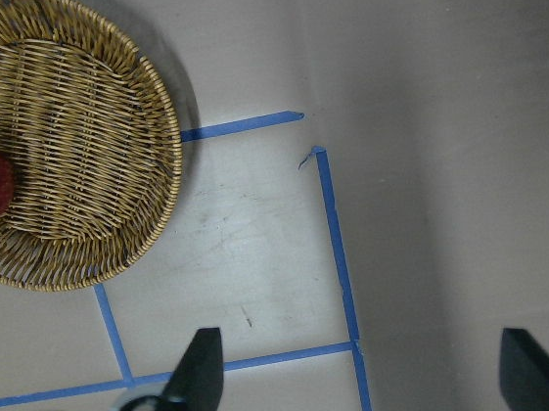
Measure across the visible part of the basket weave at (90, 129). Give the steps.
Actual size ~ 22.8 cm
Endpoints: (90, 9), (90, 285)
Size in pixels = 285 - 9 = 276 px
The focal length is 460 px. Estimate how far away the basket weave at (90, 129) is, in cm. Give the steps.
Distance = focal length * actual size / size in pixels = 460 * 22.8 / 276 = 38.0 cm
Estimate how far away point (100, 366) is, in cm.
46.7
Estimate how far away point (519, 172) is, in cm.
42.0
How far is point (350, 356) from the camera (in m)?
0.465
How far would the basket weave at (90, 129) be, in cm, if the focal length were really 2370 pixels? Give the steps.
Distance = focal length * actual size / size in pixels = 2370 * 22.8 / 276 = 195.8 cm
